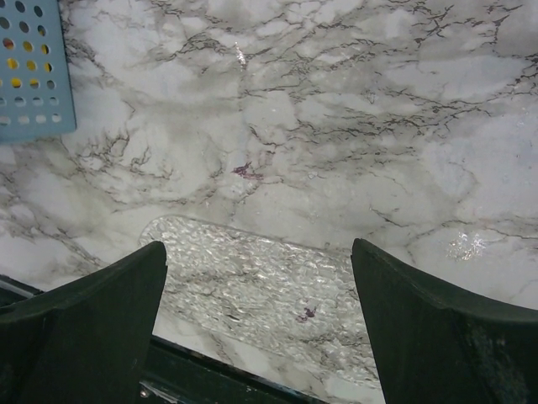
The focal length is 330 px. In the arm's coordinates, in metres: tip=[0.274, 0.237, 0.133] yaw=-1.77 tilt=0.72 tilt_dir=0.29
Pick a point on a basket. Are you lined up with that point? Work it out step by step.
Basket: at (36, 97)
Going straight down, the gripper lands at: (323, 194)
Offset right in the picture ≈ -0.247 m
Offset up in the picture ≈ 0.081 m
Picture right, in the arm's axes = (cos(yaw), sin(yaw)) = (cos(-1.77), sin(-1.77)) = (-0.198, -0.980)
Picture up, in the arm's axes = (-sin(yaw), cos(yaw)) = (0.980, -0.198)
Move = offset right * picture right + offset up * picture up = -0.247 * (-0.198, -0.980) + 0.081 * (0.980, -0.198) = (0.128, 0.226) m
Target = tip + move = (0.274, 0.237) + (0.128, 0.226) = (0.402, 0.463) m
Length of the move = sqrt(0.128^2 + 0.226^2) = 0.260 m
Lined up (within 0.02 m)? 0.260 >= 0.02, so no
